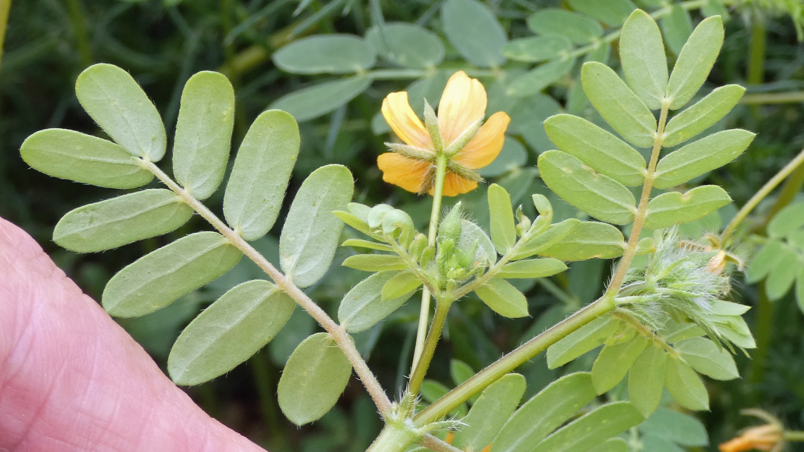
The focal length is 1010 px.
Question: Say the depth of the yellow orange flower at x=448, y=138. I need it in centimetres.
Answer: Roughly 10.4 cm.

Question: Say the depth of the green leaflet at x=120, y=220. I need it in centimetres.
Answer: Roughly 10.1 cm.

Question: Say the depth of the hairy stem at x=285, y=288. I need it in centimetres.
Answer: Roughly 10.3 cm.

